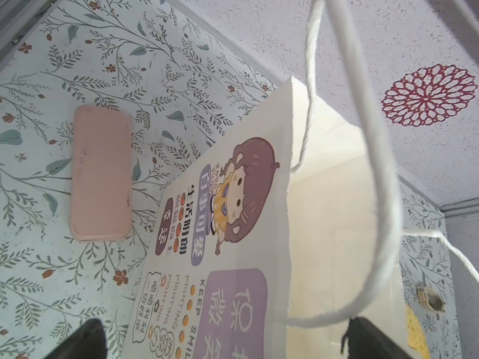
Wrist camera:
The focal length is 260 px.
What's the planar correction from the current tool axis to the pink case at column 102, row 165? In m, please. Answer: left by 0.157 meters, then down by 0.041 meters
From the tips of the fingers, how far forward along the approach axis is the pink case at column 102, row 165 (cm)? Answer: roughly 24.6 centimeters
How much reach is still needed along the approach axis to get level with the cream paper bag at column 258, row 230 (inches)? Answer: roughly 2.7 inches
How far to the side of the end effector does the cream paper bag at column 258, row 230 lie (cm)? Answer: right by 1.9 centimeters
